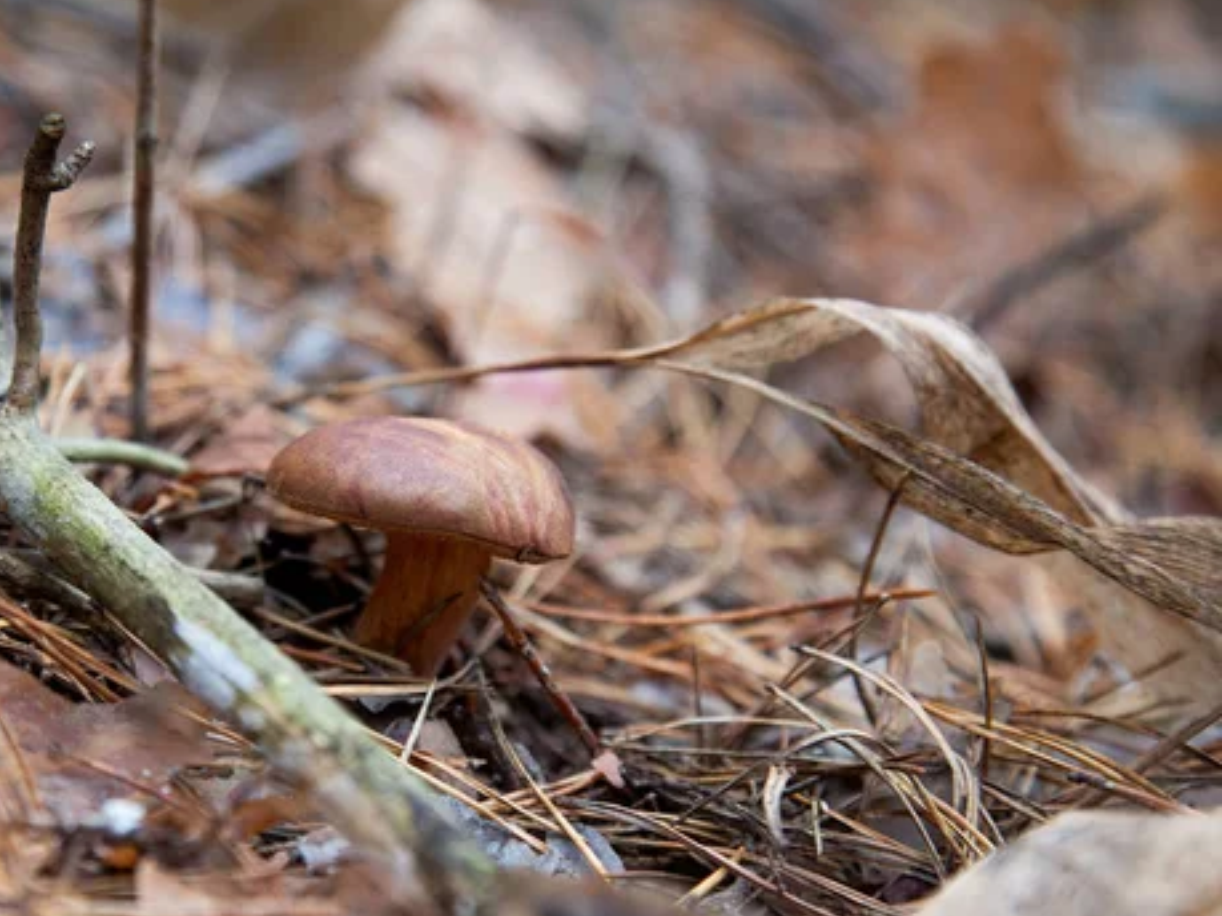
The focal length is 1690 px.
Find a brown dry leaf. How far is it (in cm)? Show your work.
Location: (999, 477)
Endpoints: (760, 307), (1218, 637)
Apparent span = √((1218 − 760)² + (637 − 307)²) = 565 px
True span ≈ 10.0 cm
Distance = focal length × true span ÷ apparent span = 1690 × 10.0 ÷ 565 = 29.9 cm
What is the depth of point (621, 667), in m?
0.338
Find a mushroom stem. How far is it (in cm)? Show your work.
Location: (421, 597)
Endpoints: (390, 653), (453, 539)
Apparent span = √((453 − 390)² + (653 − 539)²) = 130 px
True span ≈ 2.3 cm
Distance = focal length × true span ÷ apparent span = 1690 × 2.3 ÷ 130 = 29.9 cm
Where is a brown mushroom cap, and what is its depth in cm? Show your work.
Location: (429, 483)
Endpoints: (275, 456), (571, 509)
Apparent span = √((571 − 275)² + (509 − 456)²) = 301 px
True span ≈ 4.7 cm
Distance = focal length × true span ÷ apparent span = 1690 × 4.7 ÷ 301 = 26.4 cm
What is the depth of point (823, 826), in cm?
28.6
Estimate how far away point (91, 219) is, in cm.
45.4
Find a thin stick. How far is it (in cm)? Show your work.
Location: (728, 616)
Endpoints: (520, 605), (930, 595)
Apparent span = √((930 − 520)² + (605 − 595)²) = 410 px
True span ≈ 8.2 cm
Distance = focal length × true span ÷ apparent span = 1690 × 8.2 ÷ 410 = 33.8 cm
